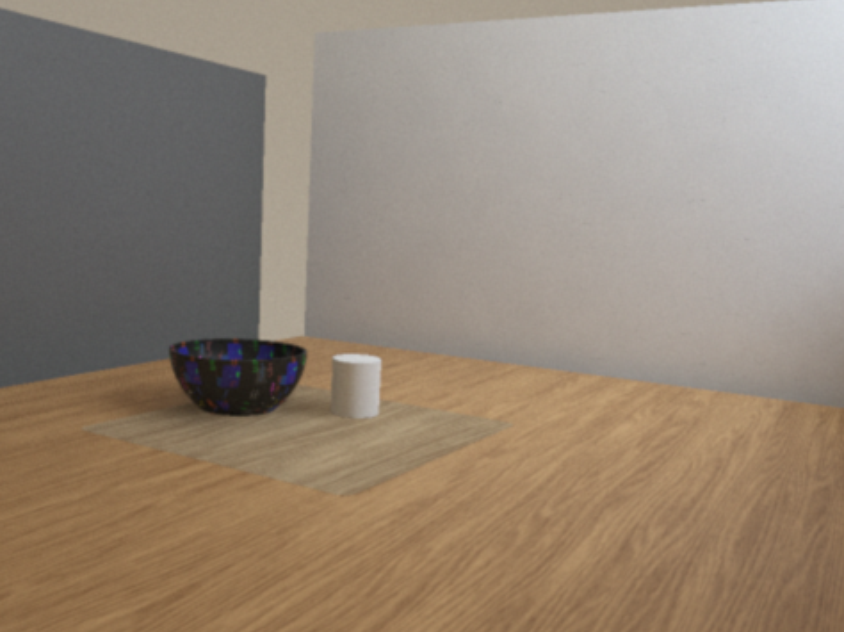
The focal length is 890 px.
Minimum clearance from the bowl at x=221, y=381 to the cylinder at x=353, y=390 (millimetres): 30
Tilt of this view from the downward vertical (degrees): 83
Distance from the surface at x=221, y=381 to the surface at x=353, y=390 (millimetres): 152
